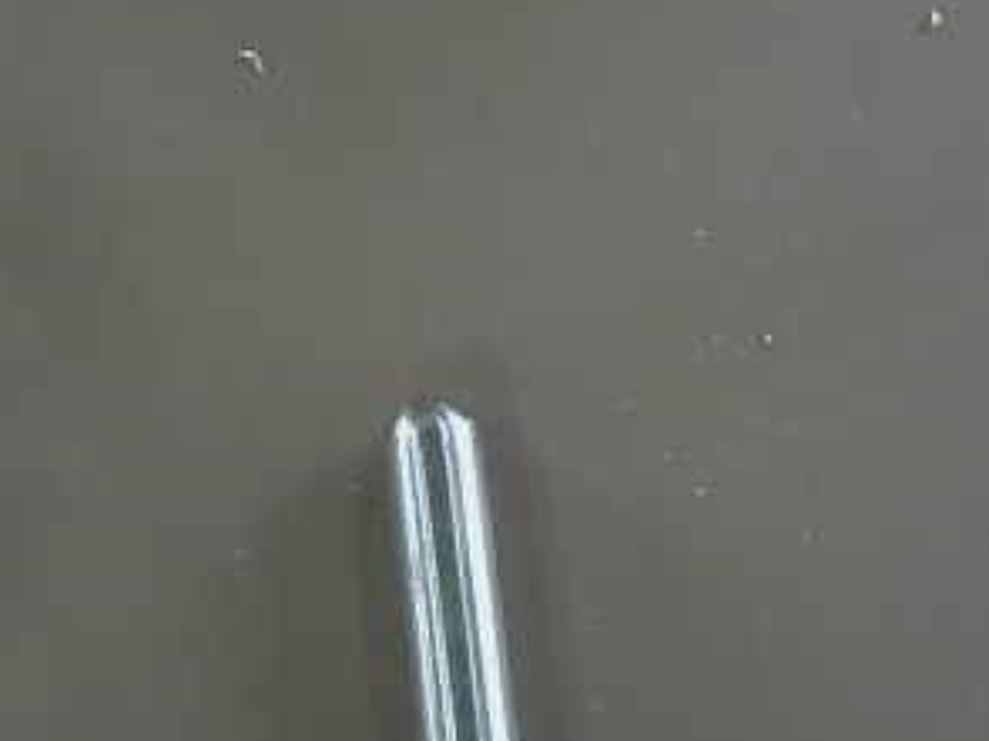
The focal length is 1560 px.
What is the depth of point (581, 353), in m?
0.39
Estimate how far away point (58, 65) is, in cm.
39.7
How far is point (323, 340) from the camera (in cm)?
38.4
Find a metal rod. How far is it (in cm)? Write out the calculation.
Position in the image: (444, 521)
Edge pixels: (422, 711), (512, 701)
Size in pixels = sqrt((512 - 422)**2 + (711 - 701)**2) = 91 px
True size ~ 2.1 cm
Depth = focal length * true size / size in pixels = 1560 * 2.1 / 91 = 36.0 cm
